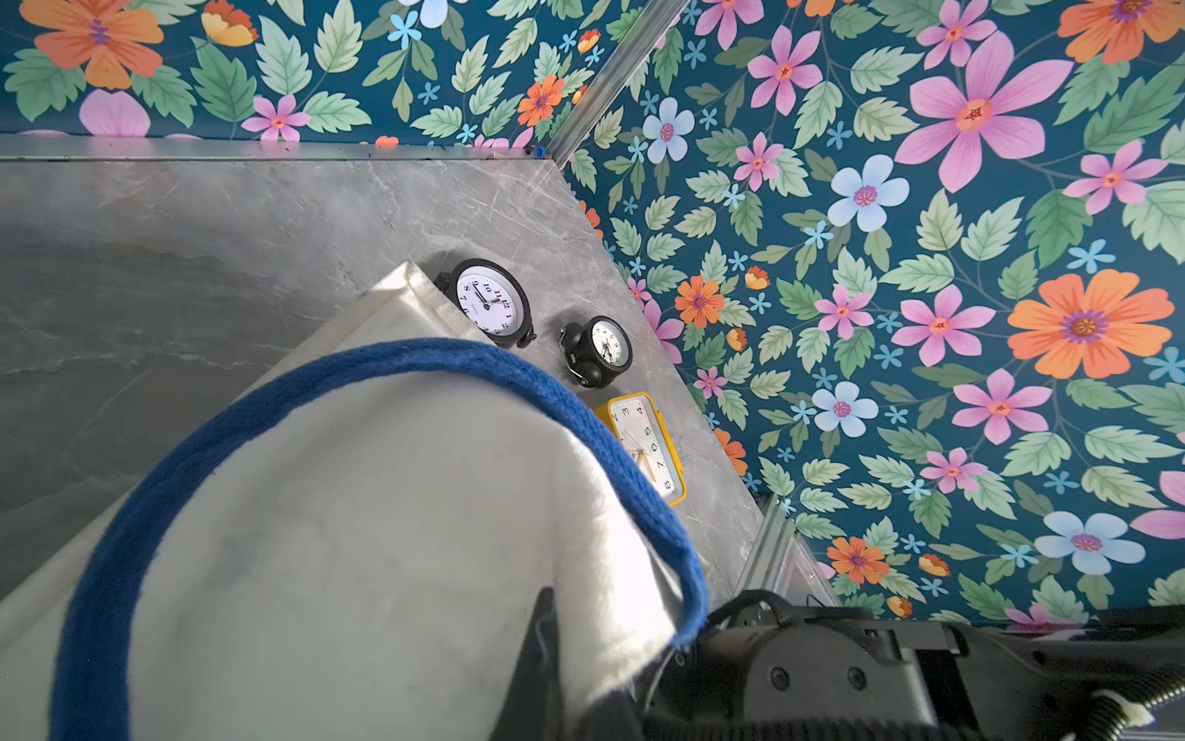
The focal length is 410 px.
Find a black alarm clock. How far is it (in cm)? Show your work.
Pixel: (594, 346)
Edge pixels: (587, 321), (608, 384)
Apparent span = sqrt((608 - 587)^2 + (384 - 321)^2) = 66 px
Real span ≈ 8.3 cm
Depth = focal length * real span / apparent span = 410 * 8.3 / 66 = 51.6 cm
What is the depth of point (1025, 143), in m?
0.447
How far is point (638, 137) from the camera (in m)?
0.684
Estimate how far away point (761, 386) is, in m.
0.704
